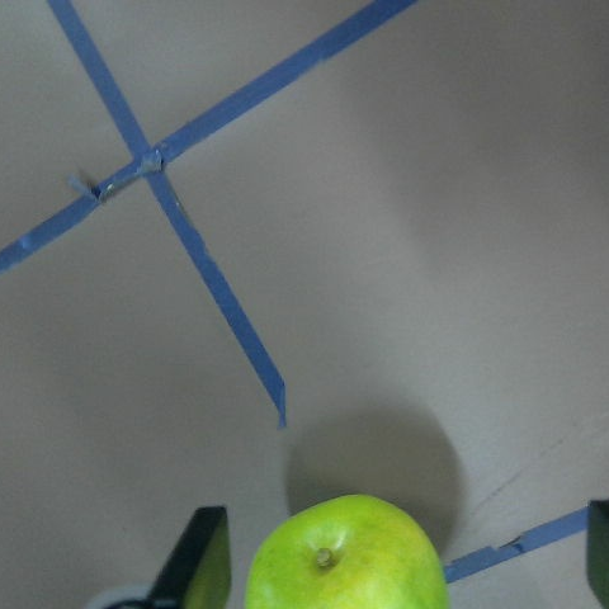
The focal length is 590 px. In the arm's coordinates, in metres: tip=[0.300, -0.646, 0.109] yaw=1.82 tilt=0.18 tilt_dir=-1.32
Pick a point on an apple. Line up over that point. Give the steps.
Apple: pixel (350, 552)
Spot straight below the gripper: (430, 405)
Offset right in the image: about -0.029 m
Offset up in the image: about -0.047 m
Image right, in the arm's axes = (cos(yaw), sin(yaw)) = (cos(1.82), sin(1.82)) = (-0.247, 0.969)
Image up, in the arm's axes = (-sin(yaw), cos(yaw)) = (-0.969, -0.247)
Move = offset right * image right + offset up * image up = -0.029 * (-0.247, 0.969) + (-0.047) * (-0.969, -0.247) = (0.053, -0.016) m
Target = tip + move = (0.300, -0.646) + (0.053, -0.016) = (0.353, -0.662) m
Length of the move = sqrt(0.053^2 + (-0.016)^2) = 0.055 m
Lined up before the move (within 0.02 m)? 0.055 >= 0.02, so no
